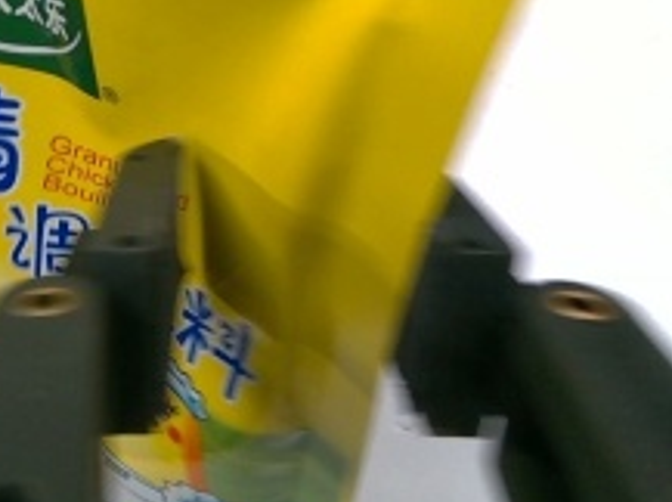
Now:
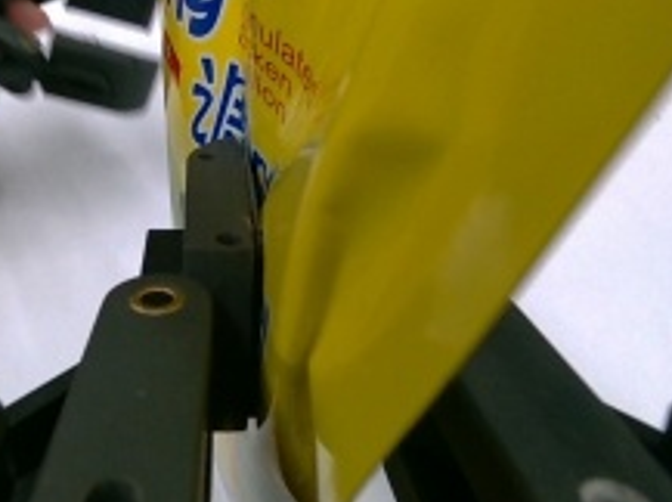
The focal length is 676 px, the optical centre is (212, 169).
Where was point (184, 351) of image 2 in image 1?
on the gripper
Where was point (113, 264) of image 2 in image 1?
hidden
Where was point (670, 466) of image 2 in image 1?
on the gripper
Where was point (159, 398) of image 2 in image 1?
on the gripper
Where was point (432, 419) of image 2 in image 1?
on the gripper
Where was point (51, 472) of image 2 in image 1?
on the gripper
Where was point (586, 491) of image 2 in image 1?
on the gripper
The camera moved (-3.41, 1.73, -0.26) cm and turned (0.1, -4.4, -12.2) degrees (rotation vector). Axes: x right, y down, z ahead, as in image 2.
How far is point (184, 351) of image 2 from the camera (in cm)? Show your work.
Match in image 1: it moves with the camera, so can't triangulate
Estimated depth: about 6.7 cm
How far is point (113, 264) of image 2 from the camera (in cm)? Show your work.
Match in image 1: hidden, so can't triangulate
Estimated depth: about 28.4 cm
